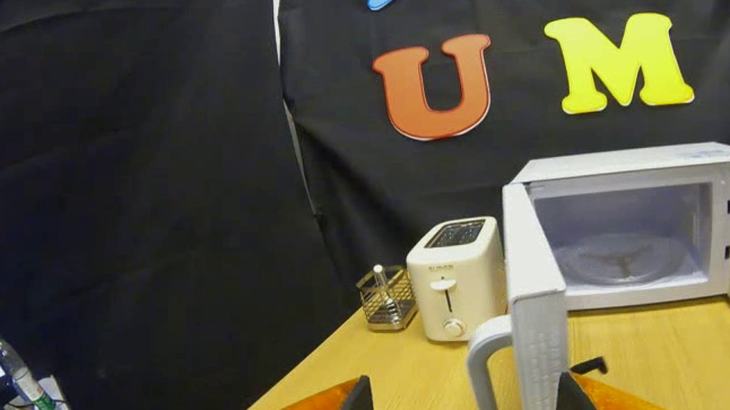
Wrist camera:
- is the surface at [544, 377] more distant from the lens than the surface at [339, 83]
= no
- Tell me how far it is between the surface at [328, 264] and the surface at [184, 145]. (Unit: cm) Number only.
= 51.8
- Please give distance of the surface at [544, 377] from the surface at [339, 83]. (Unit: cm) Number only.
= 90.7
